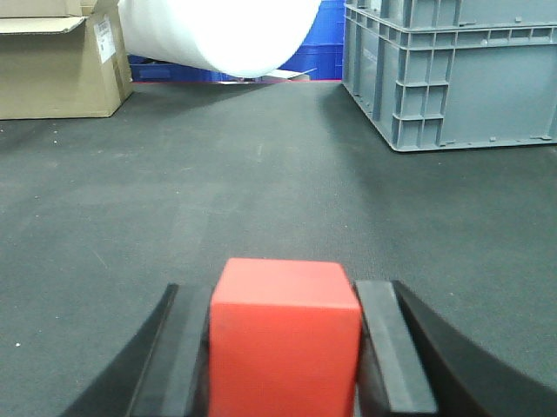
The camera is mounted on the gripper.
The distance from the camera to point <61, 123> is 107 centimetres.
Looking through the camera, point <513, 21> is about 75 centimetres away.
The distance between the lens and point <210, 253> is 58 centimetres.
